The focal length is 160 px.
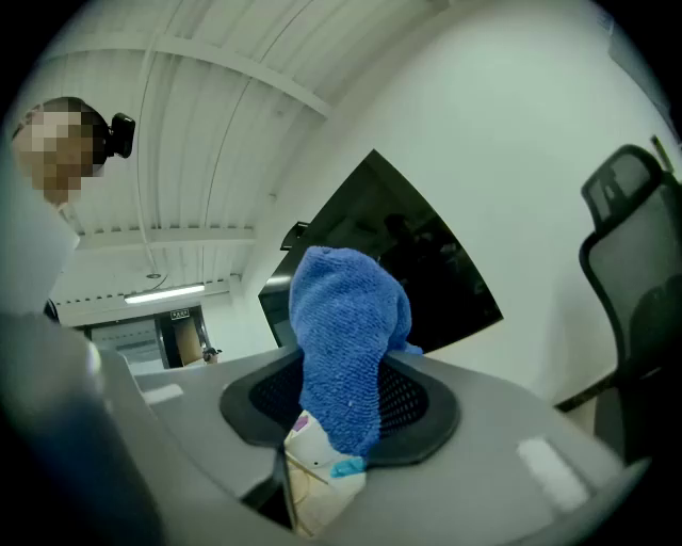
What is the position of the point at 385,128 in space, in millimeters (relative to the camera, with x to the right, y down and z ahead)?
(284, -946, 860)

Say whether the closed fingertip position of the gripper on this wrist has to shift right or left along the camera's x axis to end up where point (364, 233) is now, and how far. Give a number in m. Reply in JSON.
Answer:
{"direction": "right", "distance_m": 0.090}

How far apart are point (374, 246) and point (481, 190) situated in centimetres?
65.5

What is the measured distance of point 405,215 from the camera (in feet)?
1.611

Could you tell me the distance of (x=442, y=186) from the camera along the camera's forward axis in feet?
2.407

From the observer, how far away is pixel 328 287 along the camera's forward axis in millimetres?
86

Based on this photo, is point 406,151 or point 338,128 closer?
point 406,151

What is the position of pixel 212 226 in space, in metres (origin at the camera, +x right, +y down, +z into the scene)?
(-1.661, -0.552, 1.703)

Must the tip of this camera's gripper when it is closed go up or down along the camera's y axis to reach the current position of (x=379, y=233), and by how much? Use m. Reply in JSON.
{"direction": "up", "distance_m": 0.183}

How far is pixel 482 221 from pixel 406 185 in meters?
0.516

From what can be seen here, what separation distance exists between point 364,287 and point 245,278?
3.109 metres

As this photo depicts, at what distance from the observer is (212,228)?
1.710 metres

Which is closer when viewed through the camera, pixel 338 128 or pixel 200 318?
pixel 338 128

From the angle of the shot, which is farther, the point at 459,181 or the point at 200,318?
the point at 200,318

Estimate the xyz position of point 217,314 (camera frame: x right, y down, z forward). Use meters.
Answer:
(-2.412, 0.856, 2.617)

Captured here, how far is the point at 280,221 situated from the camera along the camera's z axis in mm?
1738

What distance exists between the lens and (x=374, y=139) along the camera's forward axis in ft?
3.032

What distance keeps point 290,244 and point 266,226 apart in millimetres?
1201

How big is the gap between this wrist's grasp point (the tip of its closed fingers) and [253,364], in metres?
0.056

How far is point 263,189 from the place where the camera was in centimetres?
168.7

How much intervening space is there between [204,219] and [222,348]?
7.469ft

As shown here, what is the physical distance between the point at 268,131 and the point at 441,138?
55.98 inches

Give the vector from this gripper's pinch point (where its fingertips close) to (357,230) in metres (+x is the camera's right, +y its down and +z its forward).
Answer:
(0.064, -0.203, 0.502)

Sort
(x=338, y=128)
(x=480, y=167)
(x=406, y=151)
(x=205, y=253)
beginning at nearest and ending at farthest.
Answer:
(x=480, y=167) < (x=406, y=151) < (x=338, y=128) < (x=205, y=253)

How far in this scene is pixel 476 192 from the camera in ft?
2.059

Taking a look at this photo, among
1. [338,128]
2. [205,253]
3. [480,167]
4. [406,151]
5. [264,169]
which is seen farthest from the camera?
[205,253]

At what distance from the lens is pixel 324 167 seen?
124.5cm
